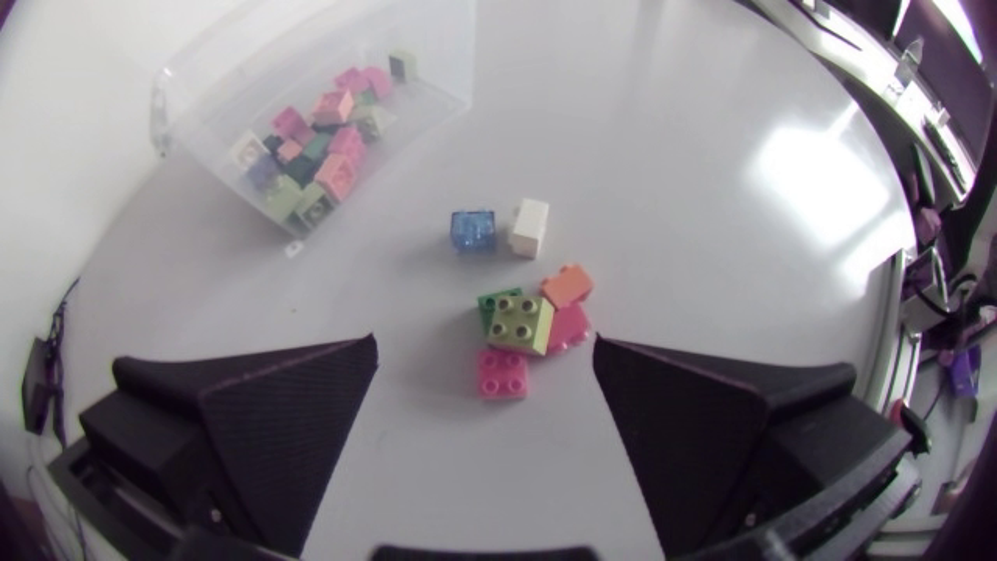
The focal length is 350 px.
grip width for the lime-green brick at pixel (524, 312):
1.4 inches
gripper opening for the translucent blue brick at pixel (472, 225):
1.2 inches
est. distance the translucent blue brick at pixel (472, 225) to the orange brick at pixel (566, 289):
3.2 inches
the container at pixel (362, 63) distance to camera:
8.4 inches
